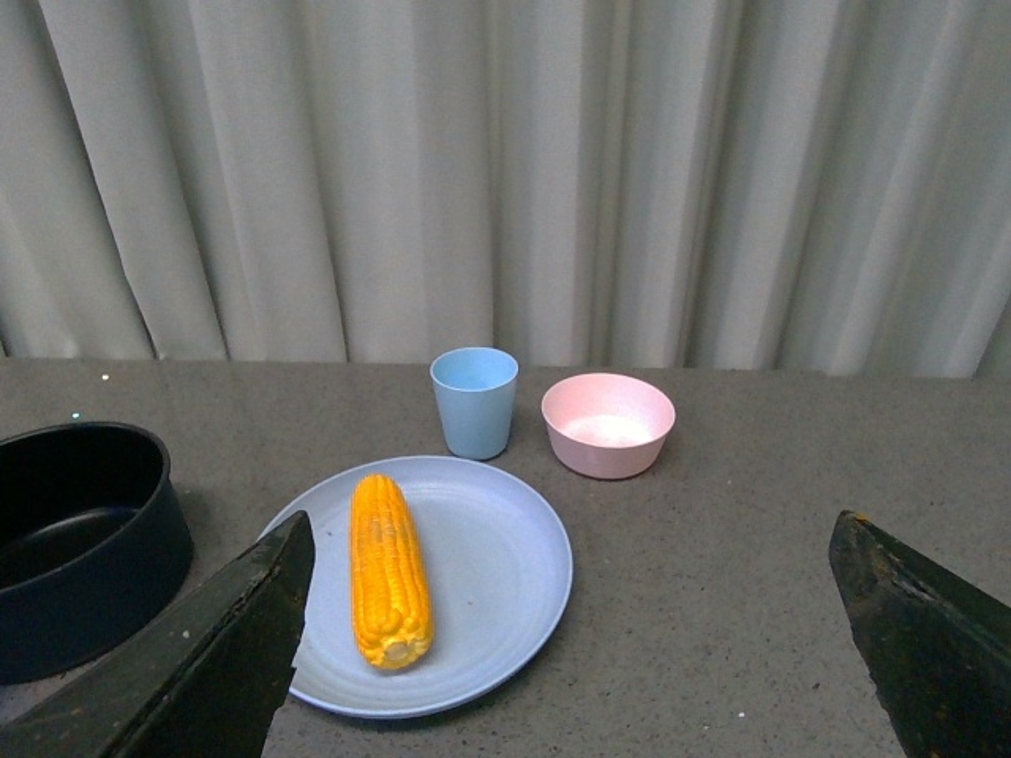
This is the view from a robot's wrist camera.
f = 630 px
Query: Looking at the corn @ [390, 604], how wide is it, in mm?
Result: About 46 millimetres across.
